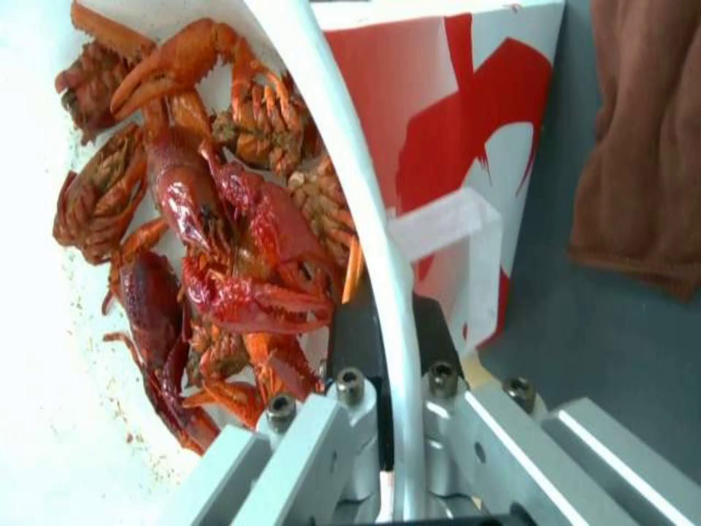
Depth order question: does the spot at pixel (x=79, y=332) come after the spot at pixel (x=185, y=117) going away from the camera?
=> yes
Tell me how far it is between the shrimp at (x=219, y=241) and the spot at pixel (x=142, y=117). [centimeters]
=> 5.7 cm
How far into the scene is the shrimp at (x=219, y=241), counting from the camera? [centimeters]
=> 14.3 cm
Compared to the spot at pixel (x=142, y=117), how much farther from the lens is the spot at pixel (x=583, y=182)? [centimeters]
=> 19.5 cm
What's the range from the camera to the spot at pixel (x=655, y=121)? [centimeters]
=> 28.2 cm
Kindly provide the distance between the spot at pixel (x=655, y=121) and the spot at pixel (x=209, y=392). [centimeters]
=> 35.5 cm
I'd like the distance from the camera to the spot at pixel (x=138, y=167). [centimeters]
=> 16.0 cm
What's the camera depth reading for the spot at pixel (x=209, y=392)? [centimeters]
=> 16.2 cm
